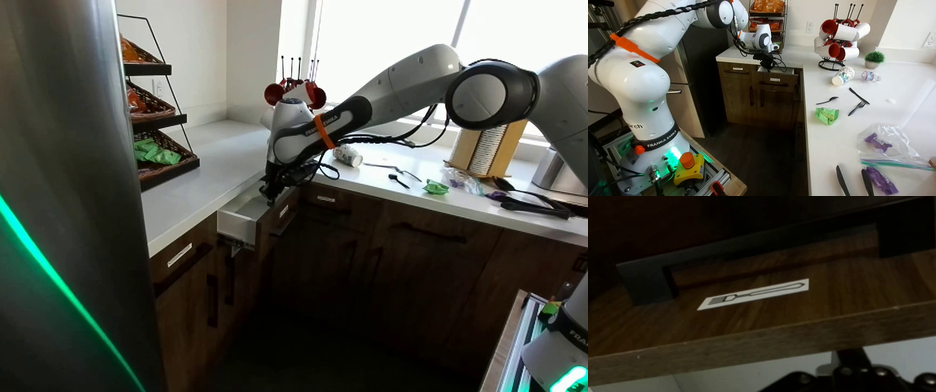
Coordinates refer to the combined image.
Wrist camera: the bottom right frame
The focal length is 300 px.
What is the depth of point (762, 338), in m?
0.15
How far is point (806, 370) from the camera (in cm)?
30.2
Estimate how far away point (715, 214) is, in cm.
70.0
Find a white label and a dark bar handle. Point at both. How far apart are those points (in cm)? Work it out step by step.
White label: pixel (753, 294), depth ~ 19.3 cm
Dark bar handle: pixel (780, 236), depth ~ 19.8 cm
Offset in the image plane ~ 4.2 cm
Depth offset = 19.8 - 19.3 = 0.5 cm
Total distance = sqrt(offset in the image plane**2 + depth offset**2) = sqrt(4.2**2 + 0.5**2) = 4.2 cm
